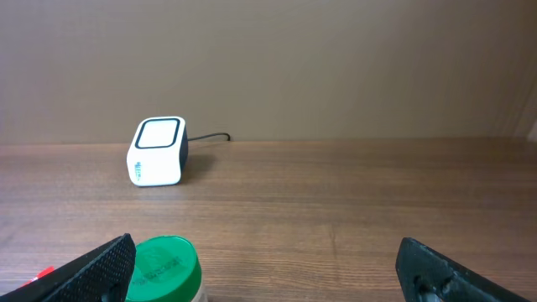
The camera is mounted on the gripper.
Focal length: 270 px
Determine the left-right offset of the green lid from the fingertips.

8 centimetres left

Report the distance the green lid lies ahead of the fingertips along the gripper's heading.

around 7 centimetres

